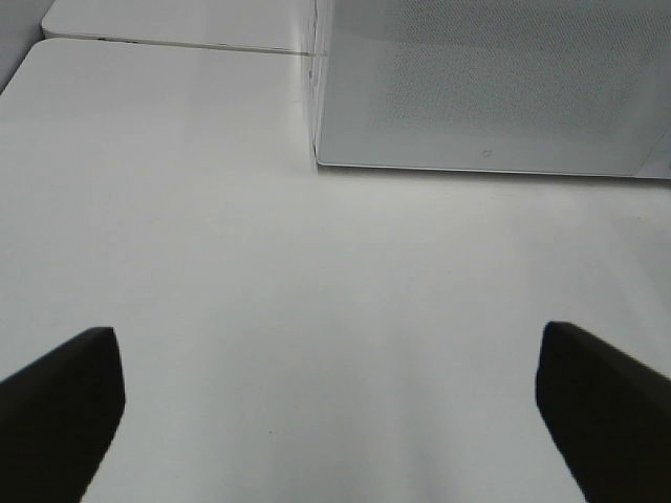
1. What depth does the camera see pixel (467, 348) at? No need to be exact. Reply in plain English.
Estimated at 41 centimetres.
2. what is distance of pixel (529, 34) to the camera
No need to be exact. Reply in plain English.
I'd estimate 43 centimetres.
3. What's the z-distance of pixel (303, 70) from the camera? No need to be exact. Reply in plain English.
The camera is 66 centimetres from pixel (303, 70).
4. If you stretched a string from pixel (529, 34) straight to pixel (583, 390), how long would it be? No need to be exact. Reply in plain English.
Best guess: 39 centimetres.
